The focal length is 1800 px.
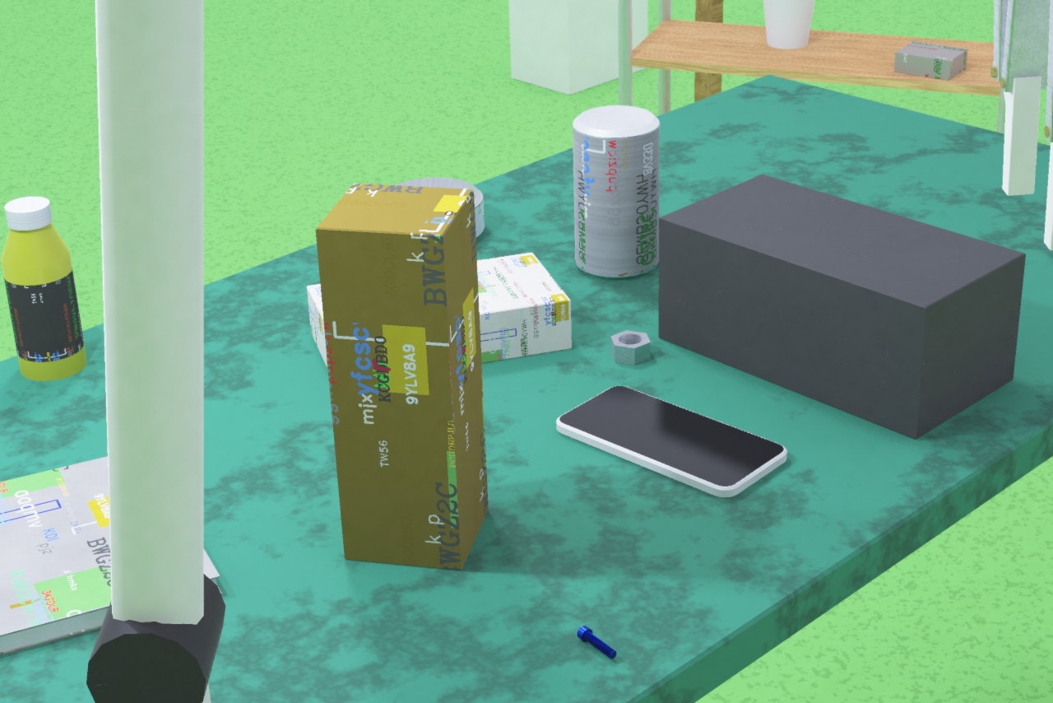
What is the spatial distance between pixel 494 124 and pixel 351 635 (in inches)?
125.40

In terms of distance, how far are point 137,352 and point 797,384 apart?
0.60m

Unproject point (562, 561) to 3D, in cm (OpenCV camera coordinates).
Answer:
(2.1, 12.2, 104.1)

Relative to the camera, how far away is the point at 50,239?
4.058 feet

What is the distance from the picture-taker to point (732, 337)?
1.25 meters

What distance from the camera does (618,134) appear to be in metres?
1.34

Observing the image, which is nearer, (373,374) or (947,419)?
(373,374)

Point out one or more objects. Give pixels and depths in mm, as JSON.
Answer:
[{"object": "can", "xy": [616, 192], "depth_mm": 1358}, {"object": "bolt", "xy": [589, 637], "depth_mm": 964}]

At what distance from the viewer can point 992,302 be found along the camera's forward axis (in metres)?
1.17

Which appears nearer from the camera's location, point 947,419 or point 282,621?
point 282,621

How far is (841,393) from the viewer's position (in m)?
1.19

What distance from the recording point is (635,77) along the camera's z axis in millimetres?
4374

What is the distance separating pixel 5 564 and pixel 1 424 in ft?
0.66

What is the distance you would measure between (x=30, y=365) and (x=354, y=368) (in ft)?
1.23

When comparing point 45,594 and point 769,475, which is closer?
point 45,594

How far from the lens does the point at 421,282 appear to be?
0.96 m

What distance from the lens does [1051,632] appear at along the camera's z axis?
2286 millimetres

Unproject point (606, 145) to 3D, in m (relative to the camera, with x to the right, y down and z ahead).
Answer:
(0.060, -0.154, 1.343)
